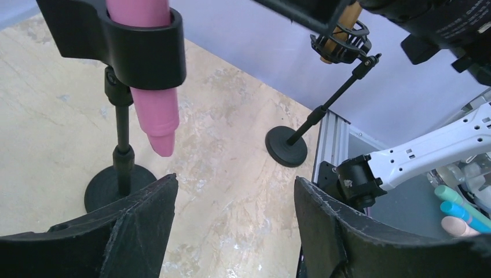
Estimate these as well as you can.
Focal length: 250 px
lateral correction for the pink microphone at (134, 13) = left
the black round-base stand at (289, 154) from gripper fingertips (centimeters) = 44
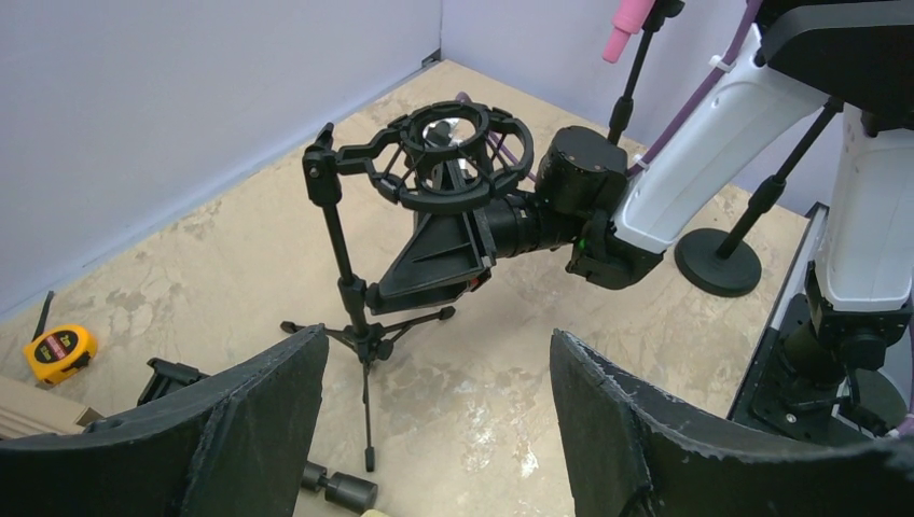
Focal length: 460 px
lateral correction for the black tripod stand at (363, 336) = left
